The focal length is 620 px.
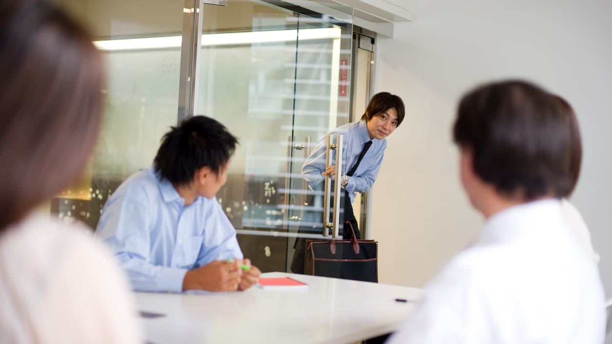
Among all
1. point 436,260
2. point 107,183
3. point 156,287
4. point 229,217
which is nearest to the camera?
point 156,287

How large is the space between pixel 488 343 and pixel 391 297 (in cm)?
129

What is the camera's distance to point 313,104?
13.6 feet

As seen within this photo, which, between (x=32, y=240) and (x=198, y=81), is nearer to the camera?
(x=32, y=240)

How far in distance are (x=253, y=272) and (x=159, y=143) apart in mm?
1681

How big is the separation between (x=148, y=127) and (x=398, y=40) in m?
2.77

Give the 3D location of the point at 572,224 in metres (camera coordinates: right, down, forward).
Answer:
(0.92, 0.18, 2.12)

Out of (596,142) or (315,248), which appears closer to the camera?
(315,248)

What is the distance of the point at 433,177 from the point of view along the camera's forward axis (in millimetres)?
5379

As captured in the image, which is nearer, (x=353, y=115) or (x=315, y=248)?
(x=315, y=248)

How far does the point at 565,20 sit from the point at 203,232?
3.70 metres

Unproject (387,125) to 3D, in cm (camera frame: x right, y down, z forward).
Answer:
(57, -32, 430)

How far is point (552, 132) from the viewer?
107 cm

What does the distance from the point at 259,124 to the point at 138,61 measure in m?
0.90

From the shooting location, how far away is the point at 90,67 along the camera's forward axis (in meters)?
0.68

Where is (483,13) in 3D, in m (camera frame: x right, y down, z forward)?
(1.50, -1.33, 5.18)

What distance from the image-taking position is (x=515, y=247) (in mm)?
1039

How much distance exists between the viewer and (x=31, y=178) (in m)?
0.63

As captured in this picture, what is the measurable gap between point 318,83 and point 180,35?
3.18ft

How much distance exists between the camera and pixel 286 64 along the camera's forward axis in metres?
4.06

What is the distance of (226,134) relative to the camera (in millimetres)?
2223

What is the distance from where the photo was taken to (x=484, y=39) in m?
5.17

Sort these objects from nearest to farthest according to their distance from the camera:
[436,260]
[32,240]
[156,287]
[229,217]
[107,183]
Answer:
[32,240], [156,287], [107,183], [229,217], [436,260]
